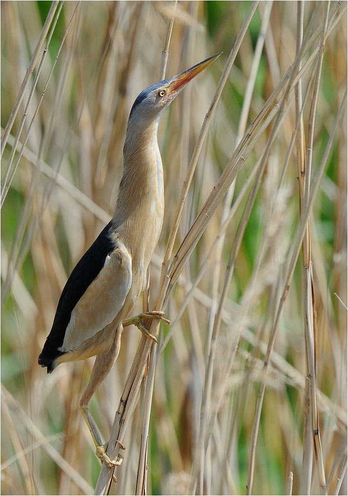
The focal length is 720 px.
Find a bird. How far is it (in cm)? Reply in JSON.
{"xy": [118, 256], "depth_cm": 58.0}
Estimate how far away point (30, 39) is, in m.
0.793
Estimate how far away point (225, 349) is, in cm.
53.6
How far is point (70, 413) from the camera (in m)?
0.693
